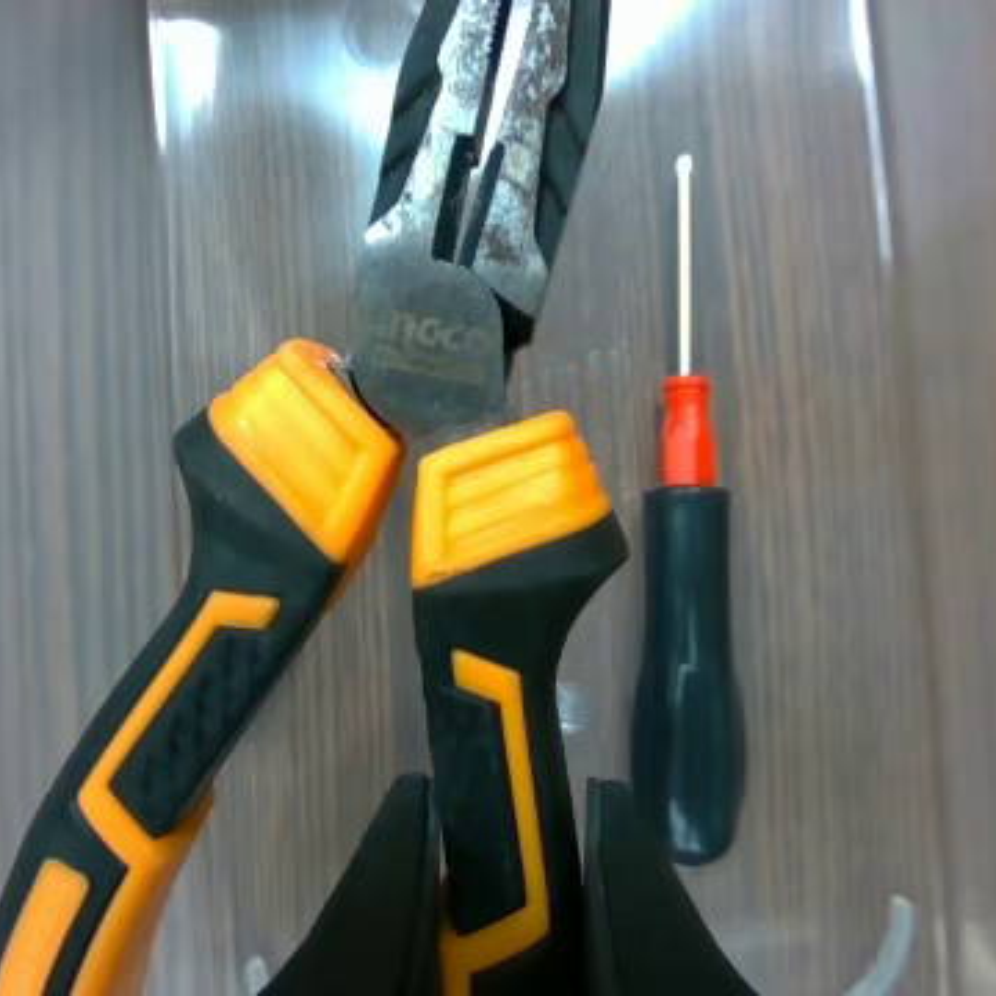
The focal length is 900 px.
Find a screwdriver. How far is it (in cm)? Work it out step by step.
Pixel: (684, 693)
Edge pixels: (687, 156), (687, 864)
Size in the image = 864 − 156 = 708 px
True size ≈ 15.0 cm
Distance = focal length × true size ÷ size in the image = 900 × 15.0 ÷ 708 = 19.1 cm
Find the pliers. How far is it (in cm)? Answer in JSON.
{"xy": [527, 928], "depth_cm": 7.9}
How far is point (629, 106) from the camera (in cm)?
20.0
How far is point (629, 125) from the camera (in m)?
0.200
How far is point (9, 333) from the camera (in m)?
0.196
